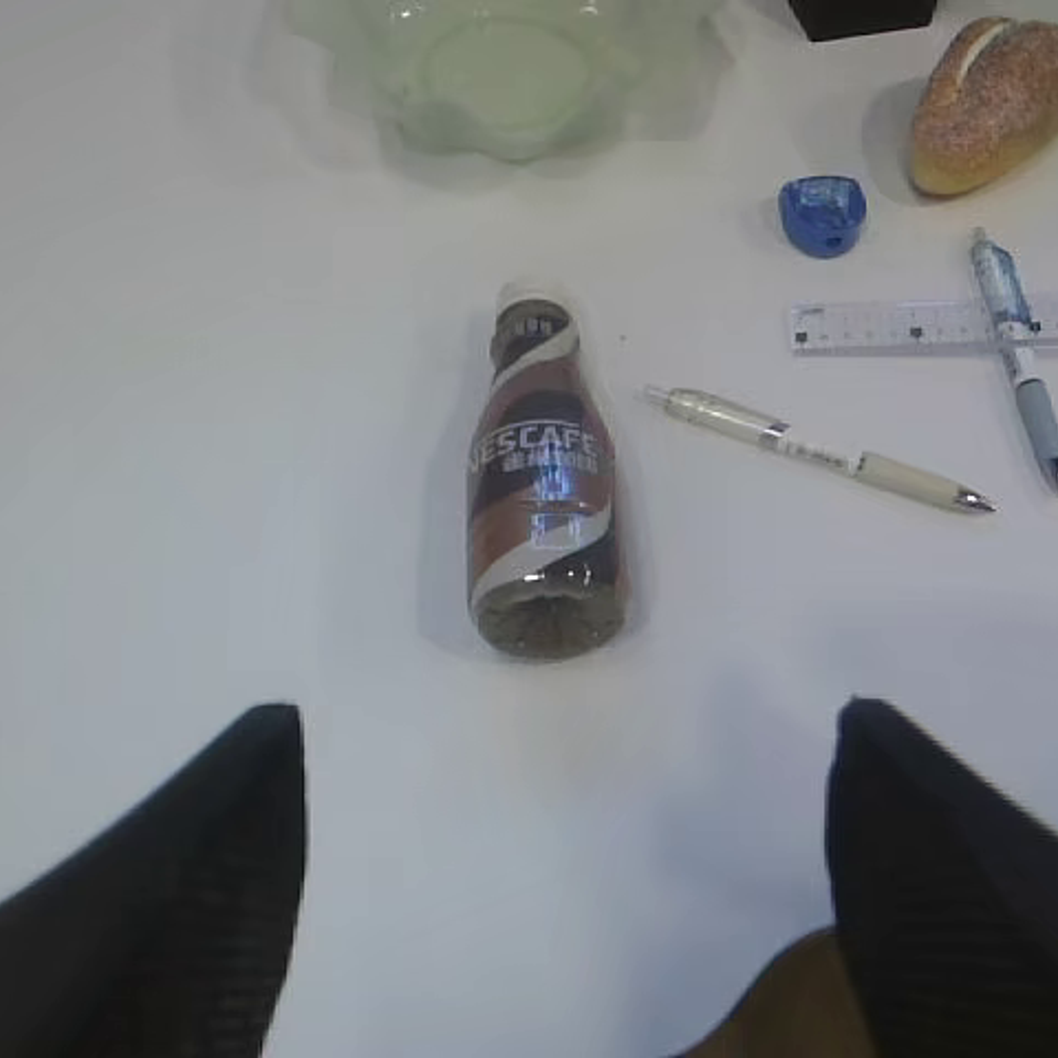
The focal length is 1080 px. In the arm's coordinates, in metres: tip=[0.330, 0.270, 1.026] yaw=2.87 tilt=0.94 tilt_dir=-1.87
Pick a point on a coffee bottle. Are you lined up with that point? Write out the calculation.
Coffee bottle: at (545, 490)
Going straight down, the gripper lands at: (525, 1047)
Error right in the picture ≈ 0.003 m
Error up in the picture ≈ 0.165 m
Picture right, in the arm's axes = (cos(yaw), sin(yaw)) = (cos(2.87), sin(2.87)) = (-0.963, 0.268)
Picture up, in the arm's axes = (-sin(yaw), cos(yaw)) = (-0.268, -0.963)
Move = error right × picture right + error up × picture up = 0.003 × (-0.963, 0.268) + 0.165 × (-0.268, -0.963) = (-0.047, -0.158) m
Goal = tip + move = (0.330, 0.270) + (-0.047, -0.158) = (0.283, 0.112) m
Length of the move = √((-0.047)² + (-0.158)²) = 0.165 m
Lined up (within 0.02 m)? 0.165 ≥ 0.02, so no
